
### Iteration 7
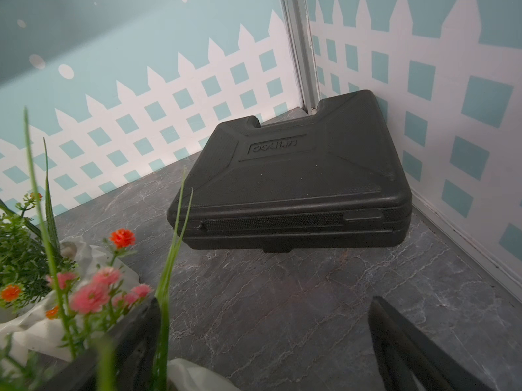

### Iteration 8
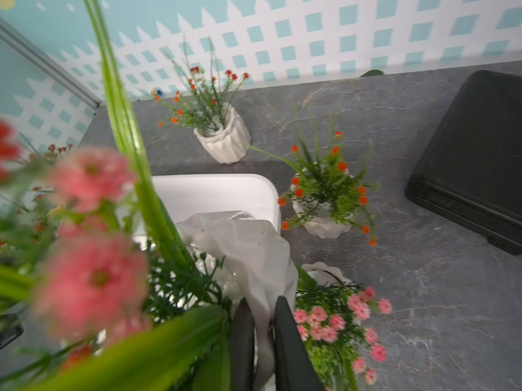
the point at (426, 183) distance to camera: 26 cm
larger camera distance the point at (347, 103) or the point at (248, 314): the point at (347, 103)
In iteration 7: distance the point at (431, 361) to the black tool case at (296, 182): 15 cm
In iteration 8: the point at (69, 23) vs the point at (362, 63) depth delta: 8 cm
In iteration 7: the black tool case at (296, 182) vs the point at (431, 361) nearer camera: the point at (431, 361)
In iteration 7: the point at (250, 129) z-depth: 30 cm
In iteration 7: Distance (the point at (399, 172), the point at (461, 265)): 8 cm
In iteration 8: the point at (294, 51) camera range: 46 cm
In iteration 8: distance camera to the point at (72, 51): 61 cm
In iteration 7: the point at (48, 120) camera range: 41 cm
